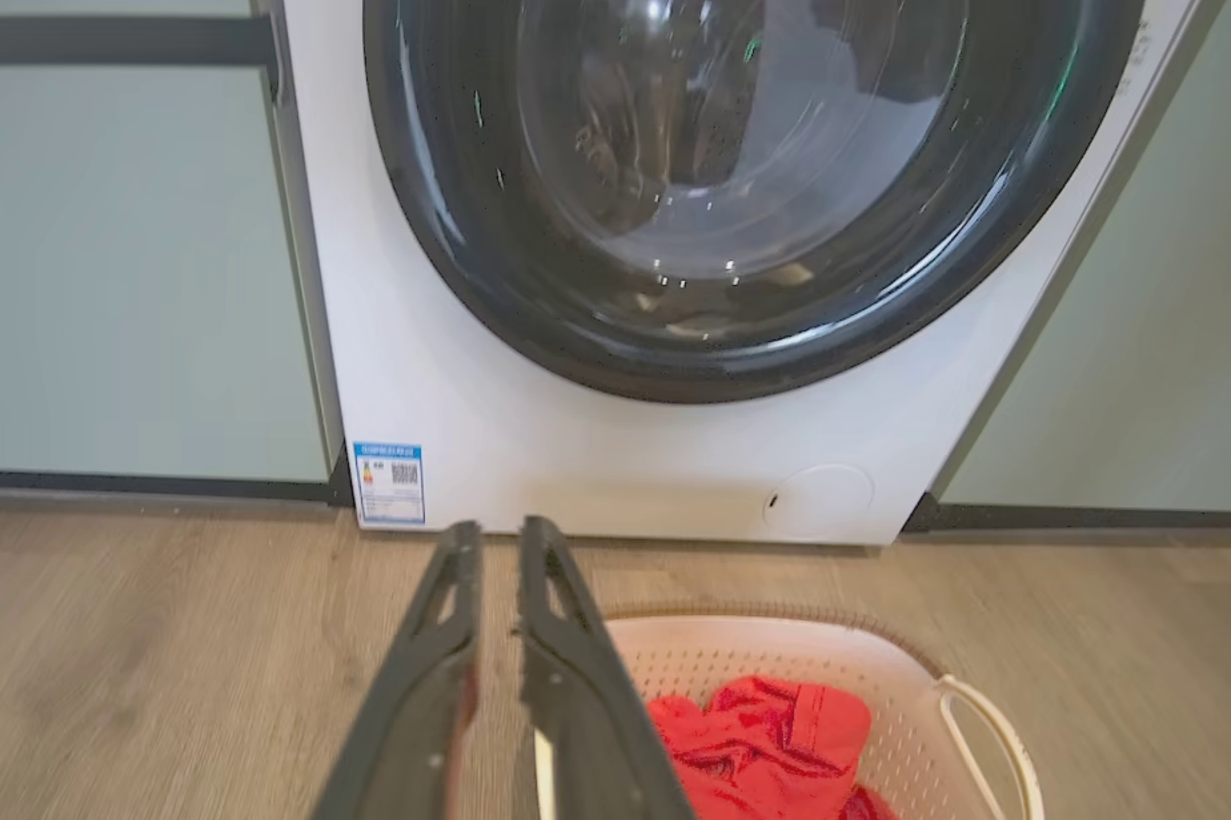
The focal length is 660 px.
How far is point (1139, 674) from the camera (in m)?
0.656
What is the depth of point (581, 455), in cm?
65.3
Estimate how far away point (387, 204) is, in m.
0.494
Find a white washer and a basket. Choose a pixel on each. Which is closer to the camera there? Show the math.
White washer: pixel (690, 397), depth ≈ 56.1 cm
Basket: pixel (939, 726), depth ≈ 45.1 cm
Comparison: 45.1 < 56.1
Answer: basket
